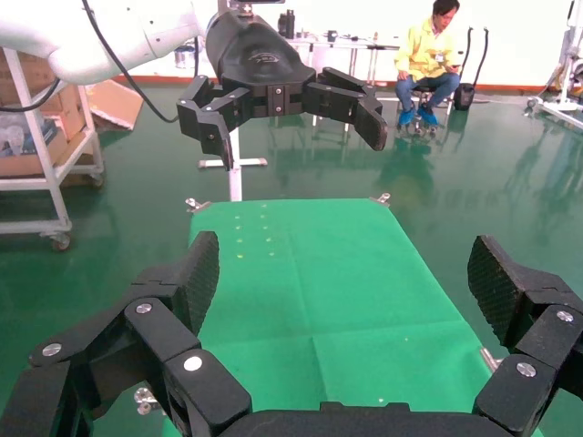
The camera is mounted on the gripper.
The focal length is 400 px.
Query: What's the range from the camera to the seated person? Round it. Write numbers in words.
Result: thirteen feet
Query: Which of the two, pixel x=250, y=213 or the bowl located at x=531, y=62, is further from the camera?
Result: not in the image
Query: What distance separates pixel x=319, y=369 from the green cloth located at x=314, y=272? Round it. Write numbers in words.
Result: one foot
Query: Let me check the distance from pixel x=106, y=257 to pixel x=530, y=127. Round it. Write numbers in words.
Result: fifteen feet
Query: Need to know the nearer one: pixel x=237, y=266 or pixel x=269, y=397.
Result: pixel x=269, y=397
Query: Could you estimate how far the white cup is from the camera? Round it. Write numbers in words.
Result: not visible
